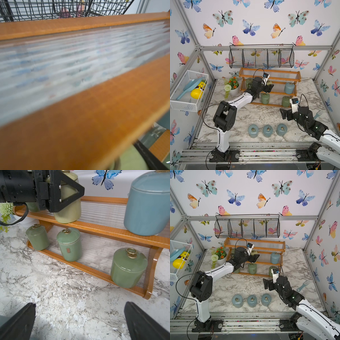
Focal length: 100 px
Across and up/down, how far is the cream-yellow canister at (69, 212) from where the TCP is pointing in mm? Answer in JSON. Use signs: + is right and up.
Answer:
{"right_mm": -28, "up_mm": 69}
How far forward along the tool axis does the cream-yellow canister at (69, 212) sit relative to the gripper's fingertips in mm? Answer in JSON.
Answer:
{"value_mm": 194}
